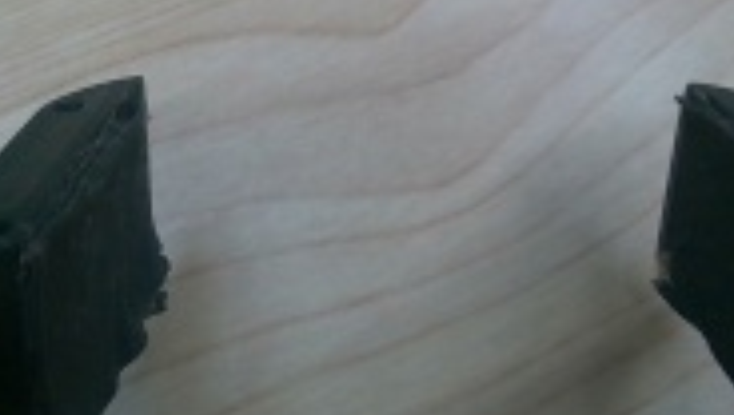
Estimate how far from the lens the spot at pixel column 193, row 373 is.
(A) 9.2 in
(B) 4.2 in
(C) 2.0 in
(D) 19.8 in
(B)
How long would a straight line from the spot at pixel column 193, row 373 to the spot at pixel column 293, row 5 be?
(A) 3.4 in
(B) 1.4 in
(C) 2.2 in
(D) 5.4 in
(C)
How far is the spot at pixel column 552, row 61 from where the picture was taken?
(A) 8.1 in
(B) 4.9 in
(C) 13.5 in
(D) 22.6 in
(B)
